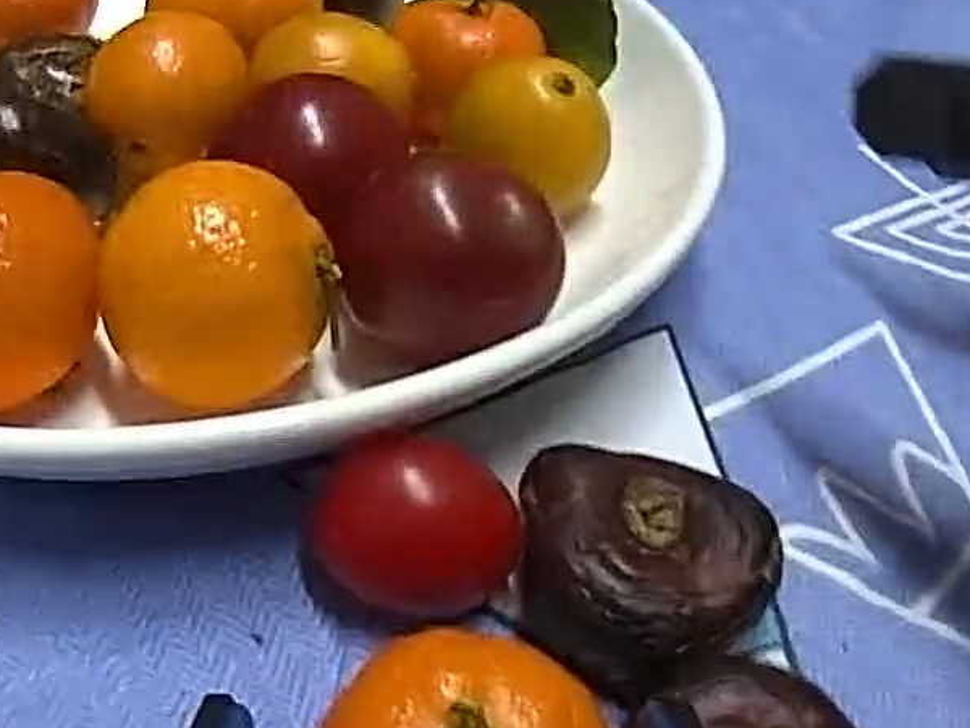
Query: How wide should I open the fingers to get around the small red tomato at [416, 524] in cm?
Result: 3.1
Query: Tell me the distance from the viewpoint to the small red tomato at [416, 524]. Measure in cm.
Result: 14.5
